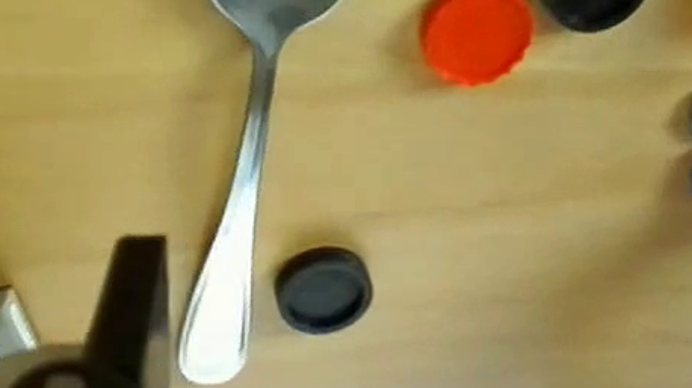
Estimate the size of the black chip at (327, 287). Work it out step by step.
True span: about 3.2 cm
Endpoints: (276, 305), (369, 274)
Apparent span = sqrt((369 - 276)^2 + (305 - 274)^2) = 98 px
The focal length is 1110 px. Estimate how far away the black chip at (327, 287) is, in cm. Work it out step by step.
Depth = focal length * true span / apparent span = 1110 * 3.2 / 98 = 36.2 cm
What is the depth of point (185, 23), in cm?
30.4
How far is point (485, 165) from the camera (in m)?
0.348
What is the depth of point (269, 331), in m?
0.371
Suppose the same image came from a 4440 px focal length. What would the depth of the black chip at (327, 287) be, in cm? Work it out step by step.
Depth = focal length * true span / apparent span = 4440 * 3.2 / 98 = 145.0 cm
